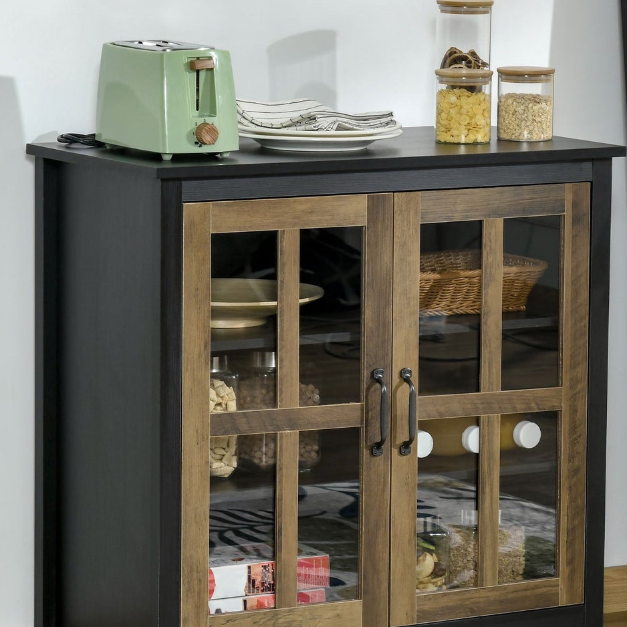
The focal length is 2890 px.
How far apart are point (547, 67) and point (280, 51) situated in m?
0.73

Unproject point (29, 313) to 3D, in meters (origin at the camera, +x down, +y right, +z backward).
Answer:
(0.00, -0.57, -5.84)

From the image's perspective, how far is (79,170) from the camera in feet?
18.3

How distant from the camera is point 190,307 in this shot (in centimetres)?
518

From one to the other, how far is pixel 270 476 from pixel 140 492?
252 mm

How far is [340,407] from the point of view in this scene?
5476mm

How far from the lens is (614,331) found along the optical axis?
683 cm

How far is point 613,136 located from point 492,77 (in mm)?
654

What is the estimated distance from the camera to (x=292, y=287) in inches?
209

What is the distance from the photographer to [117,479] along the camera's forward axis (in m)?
5.47

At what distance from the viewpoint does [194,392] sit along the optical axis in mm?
5227

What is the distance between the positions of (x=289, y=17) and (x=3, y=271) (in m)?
0.85

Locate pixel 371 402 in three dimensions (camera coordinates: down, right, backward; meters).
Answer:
(0.17, 0.11, -5.52)

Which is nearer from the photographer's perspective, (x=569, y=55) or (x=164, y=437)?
(x=164, y=437)

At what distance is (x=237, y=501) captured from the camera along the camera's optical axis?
538 cm

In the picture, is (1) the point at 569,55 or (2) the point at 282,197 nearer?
(2) the point at 282,197

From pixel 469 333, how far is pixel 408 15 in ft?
3.12

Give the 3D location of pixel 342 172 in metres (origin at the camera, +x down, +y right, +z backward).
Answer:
(-0.26, 0.05, -5.34)

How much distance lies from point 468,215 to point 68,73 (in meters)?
0.87

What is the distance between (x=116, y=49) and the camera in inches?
211

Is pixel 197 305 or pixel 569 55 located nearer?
pixel 197 305
